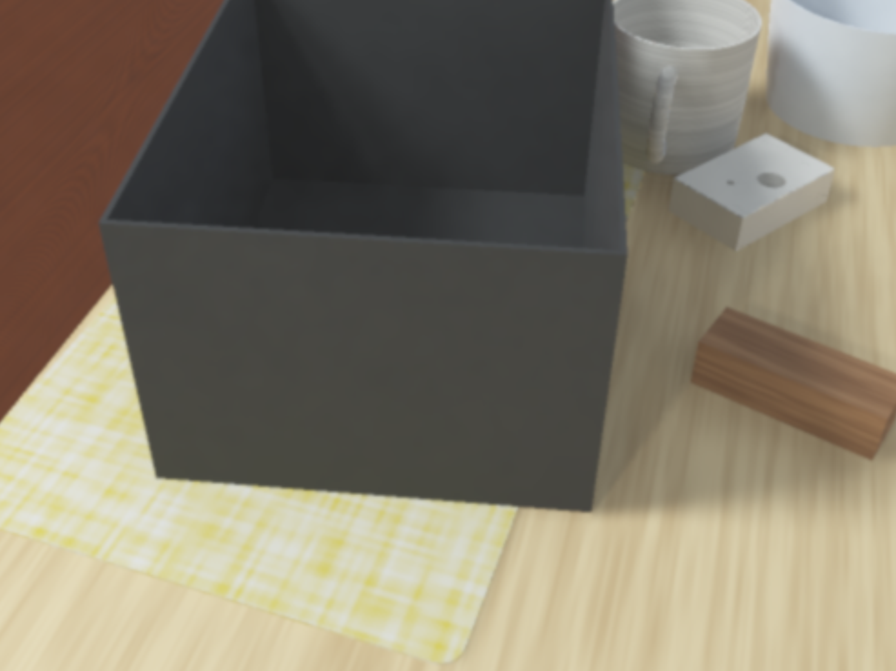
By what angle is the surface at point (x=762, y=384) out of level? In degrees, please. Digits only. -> 90
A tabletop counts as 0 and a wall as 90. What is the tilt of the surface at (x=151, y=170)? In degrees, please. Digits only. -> 90
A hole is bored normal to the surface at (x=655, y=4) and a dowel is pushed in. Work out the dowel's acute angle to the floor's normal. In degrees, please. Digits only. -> 90
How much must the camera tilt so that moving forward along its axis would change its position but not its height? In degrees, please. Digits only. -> 41
